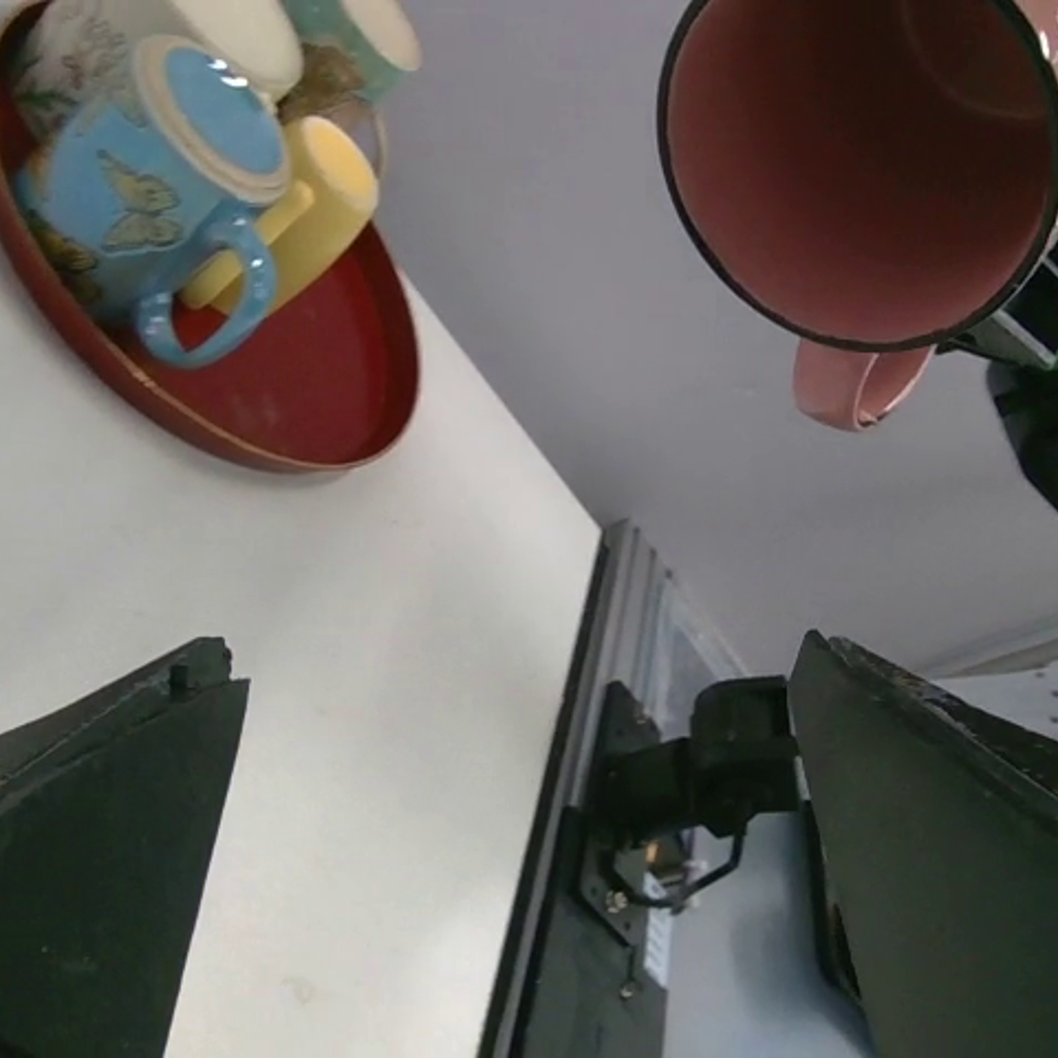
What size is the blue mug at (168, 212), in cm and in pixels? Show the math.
Physical span ≈ 12.6 cm
Opposite edges: (85, 305), (266, 106)
Apparent span = sqrt((266 - 85)^2 + (305 - 106)^2) = 269 px
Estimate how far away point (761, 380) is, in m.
0.80
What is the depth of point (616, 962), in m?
0.61
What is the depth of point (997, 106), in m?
0.26
